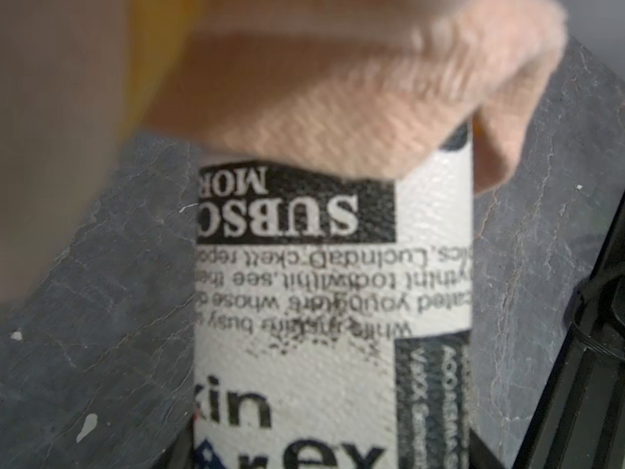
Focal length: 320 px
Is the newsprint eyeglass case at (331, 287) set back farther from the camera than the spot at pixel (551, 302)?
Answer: No.
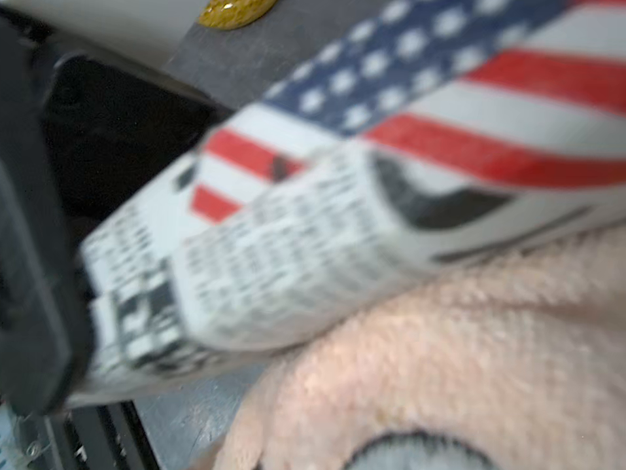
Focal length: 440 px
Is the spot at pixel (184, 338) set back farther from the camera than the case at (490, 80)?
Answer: Yes.
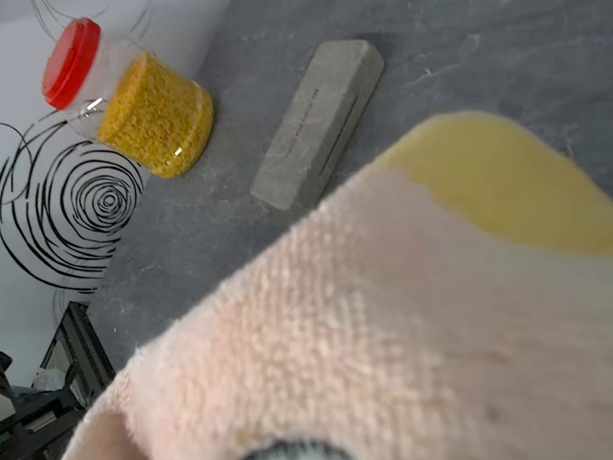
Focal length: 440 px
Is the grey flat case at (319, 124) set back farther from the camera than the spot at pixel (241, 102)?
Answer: No.
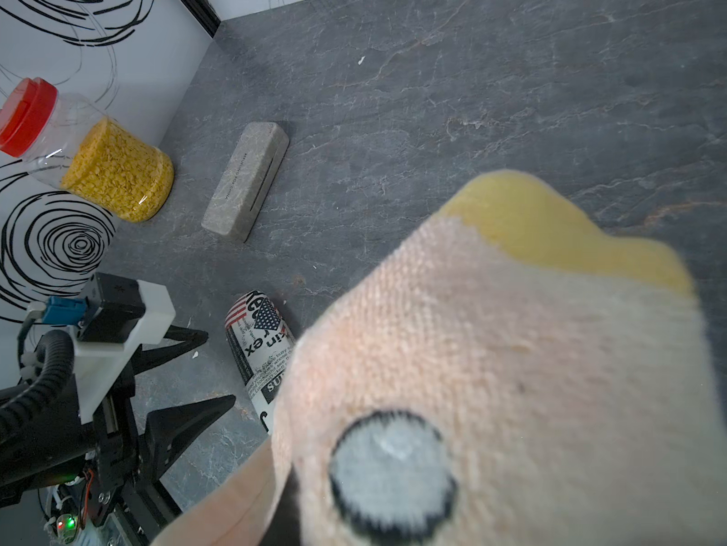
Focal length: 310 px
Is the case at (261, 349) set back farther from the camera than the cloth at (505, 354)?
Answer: Yes.
